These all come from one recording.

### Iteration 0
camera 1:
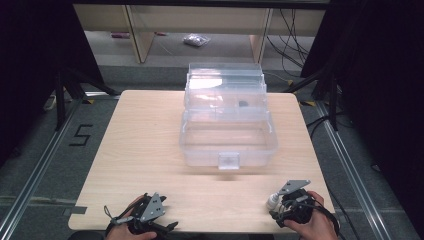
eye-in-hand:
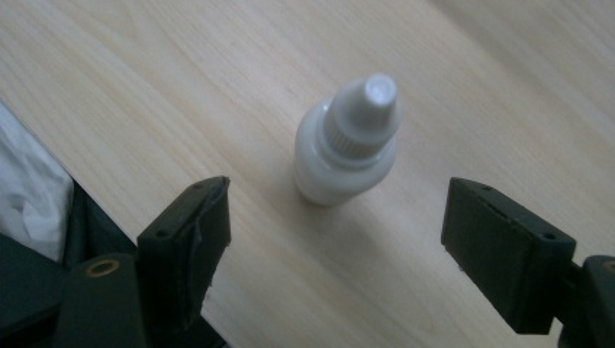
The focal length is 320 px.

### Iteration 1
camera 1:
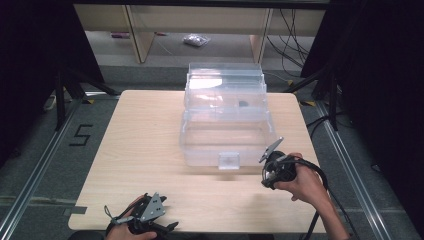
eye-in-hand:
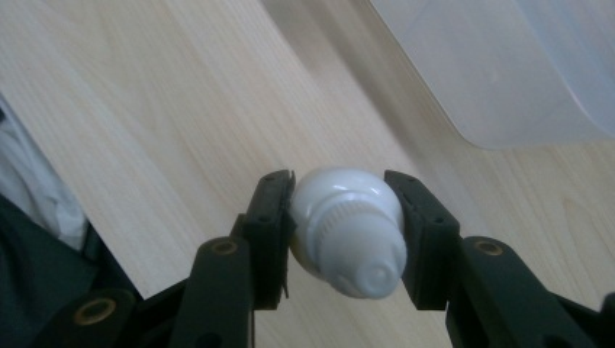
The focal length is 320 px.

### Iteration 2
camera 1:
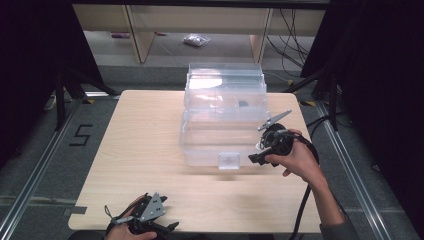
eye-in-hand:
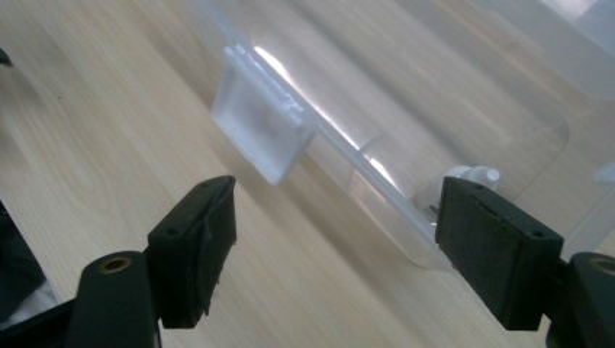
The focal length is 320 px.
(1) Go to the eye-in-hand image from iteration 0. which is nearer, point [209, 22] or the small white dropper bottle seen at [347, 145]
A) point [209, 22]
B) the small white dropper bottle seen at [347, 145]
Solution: B) the small white dropper bottle seen at [347, 145]
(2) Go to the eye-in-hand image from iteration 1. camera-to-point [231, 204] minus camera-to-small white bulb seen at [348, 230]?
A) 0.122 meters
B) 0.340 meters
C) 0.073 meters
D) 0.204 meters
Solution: A) 0.122 meters
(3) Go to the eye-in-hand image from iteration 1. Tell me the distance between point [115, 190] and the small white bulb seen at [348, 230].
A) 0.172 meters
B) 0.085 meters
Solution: A) 0.172 meters
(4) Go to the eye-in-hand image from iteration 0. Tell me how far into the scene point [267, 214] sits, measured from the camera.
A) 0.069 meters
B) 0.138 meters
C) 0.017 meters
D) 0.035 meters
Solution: B) 0.138 meters
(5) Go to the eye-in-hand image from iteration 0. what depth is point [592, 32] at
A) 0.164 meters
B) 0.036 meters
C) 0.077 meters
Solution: A) 0.164 meters
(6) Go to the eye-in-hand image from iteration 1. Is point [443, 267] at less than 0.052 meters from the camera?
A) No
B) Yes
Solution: A) No
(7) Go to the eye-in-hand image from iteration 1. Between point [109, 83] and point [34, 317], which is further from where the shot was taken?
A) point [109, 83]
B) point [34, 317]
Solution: B) point [34, 317]
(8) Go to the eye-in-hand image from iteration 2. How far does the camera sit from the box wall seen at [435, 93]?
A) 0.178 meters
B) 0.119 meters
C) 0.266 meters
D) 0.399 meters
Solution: C) 0.266 meters
